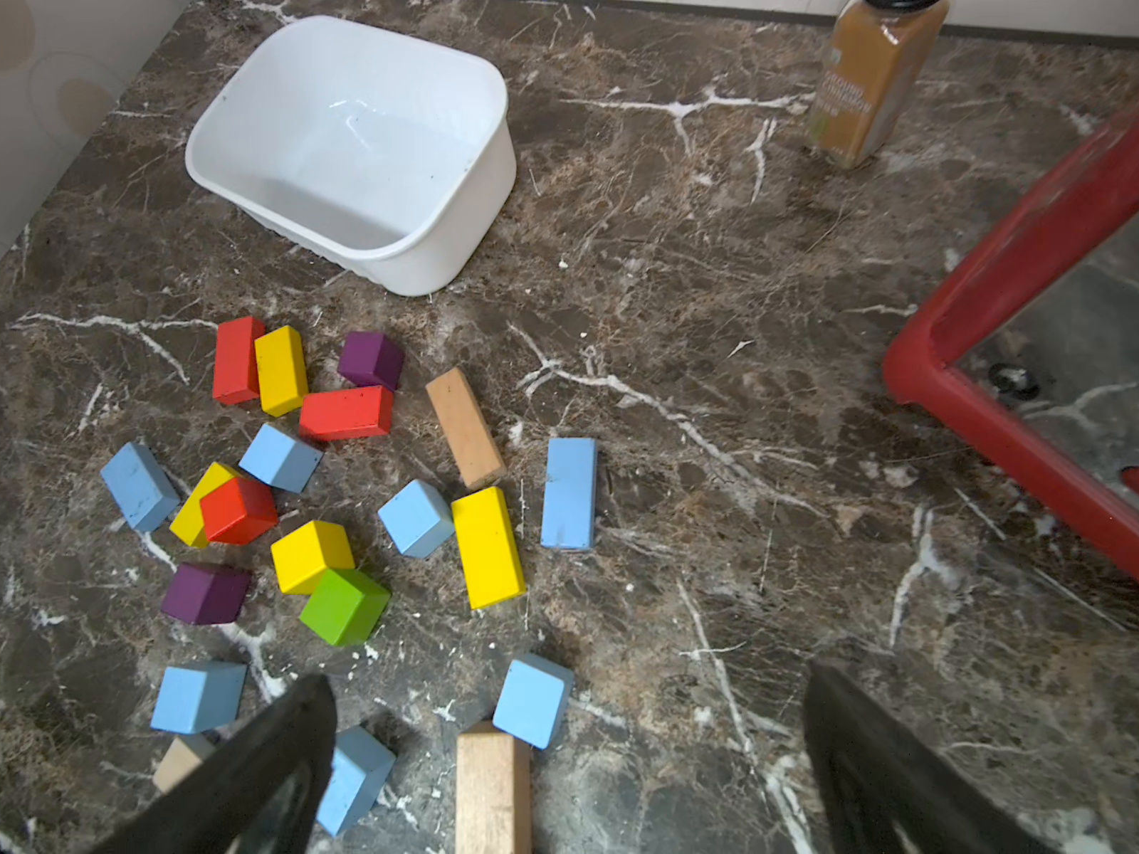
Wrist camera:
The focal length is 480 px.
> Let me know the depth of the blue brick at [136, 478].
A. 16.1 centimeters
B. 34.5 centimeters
B
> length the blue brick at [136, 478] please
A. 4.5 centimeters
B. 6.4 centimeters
B
